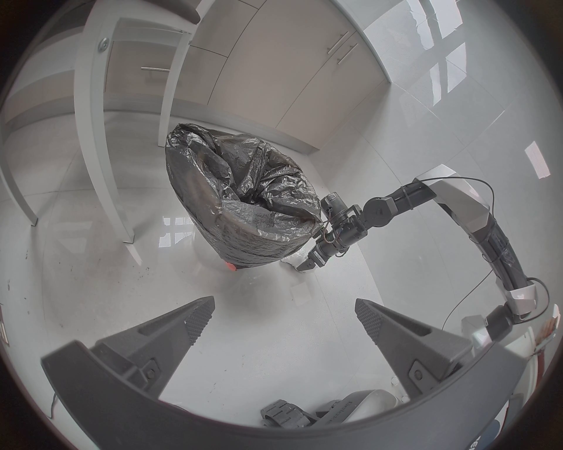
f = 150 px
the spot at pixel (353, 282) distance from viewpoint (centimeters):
64.6
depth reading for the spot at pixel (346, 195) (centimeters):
90.7
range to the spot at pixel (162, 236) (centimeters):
31.0
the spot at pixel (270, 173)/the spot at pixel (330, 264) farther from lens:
spot at pixel (330, 264)
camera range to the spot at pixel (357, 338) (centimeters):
48.1
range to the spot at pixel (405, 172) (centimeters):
62.6
